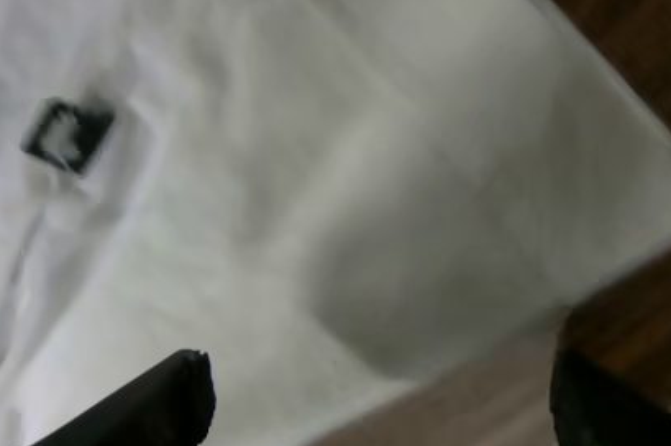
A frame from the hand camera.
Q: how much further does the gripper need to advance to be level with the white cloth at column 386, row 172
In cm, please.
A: Still 1.7 cm.
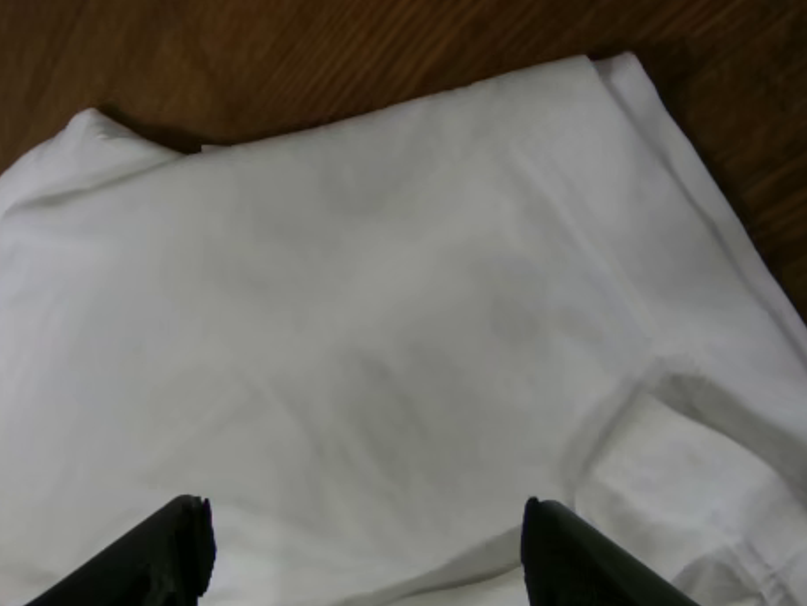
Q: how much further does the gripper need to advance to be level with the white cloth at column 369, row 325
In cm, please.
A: Still 9.4 cm.
